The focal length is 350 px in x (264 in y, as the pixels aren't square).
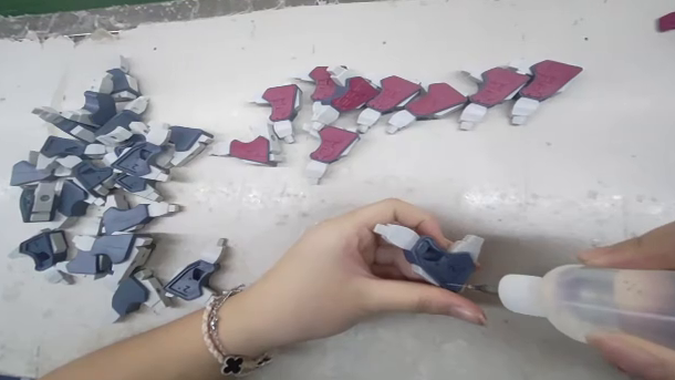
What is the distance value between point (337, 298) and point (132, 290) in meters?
0.165

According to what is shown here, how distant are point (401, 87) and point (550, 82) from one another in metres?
0.096

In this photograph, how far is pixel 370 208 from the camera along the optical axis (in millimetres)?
204

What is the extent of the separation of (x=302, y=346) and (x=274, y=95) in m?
0.238

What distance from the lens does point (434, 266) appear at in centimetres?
20.2

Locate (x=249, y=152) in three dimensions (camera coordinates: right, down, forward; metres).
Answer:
(-0.067, -0.038, 0.254)

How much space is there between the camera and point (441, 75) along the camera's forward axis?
25.7cm

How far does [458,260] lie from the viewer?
0.662 feet

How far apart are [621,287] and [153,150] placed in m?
0.279

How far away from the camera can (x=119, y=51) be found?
294 millimetres

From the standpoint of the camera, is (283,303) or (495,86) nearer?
(283,303)

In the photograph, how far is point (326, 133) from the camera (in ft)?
0.808

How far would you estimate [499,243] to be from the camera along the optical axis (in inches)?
9.72

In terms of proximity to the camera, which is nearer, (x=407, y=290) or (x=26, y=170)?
(x=407, y=290)

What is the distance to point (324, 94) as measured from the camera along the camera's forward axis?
25.2 cm

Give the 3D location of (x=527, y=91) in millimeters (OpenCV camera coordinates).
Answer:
(128, -90, 239)

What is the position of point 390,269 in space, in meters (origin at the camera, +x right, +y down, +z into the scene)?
(0.032, 0.064, 0.232)

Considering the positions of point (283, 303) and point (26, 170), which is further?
point (26, 170)

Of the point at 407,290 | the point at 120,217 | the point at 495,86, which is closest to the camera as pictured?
the point at 407,290

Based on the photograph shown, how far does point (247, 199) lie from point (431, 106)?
0.539 feet

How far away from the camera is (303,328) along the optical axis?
0.193 m

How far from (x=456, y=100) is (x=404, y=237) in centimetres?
13.1

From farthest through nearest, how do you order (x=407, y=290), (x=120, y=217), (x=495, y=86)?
(x=120, y=217) > (x=495, y=86) > (x=407, y=290)
